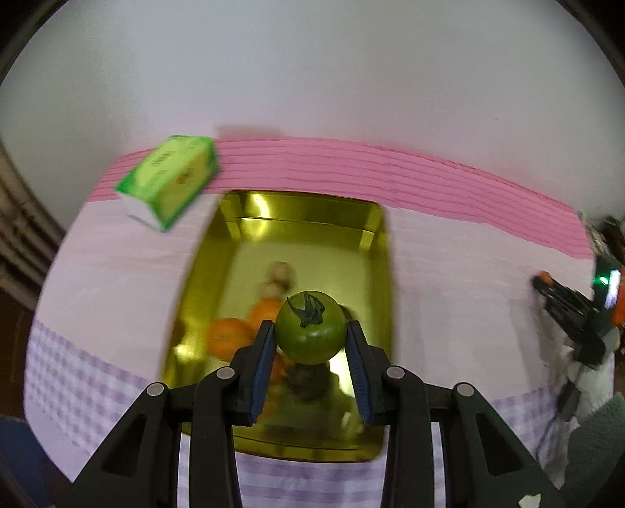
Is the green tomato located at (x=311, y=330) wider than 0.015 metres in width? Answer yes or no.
Yes
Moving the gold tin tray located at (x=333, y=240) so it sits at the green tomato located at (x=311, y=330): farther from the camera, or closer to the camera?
closer
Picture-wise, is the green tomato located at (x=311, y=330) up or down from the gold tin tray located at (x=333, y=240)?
down
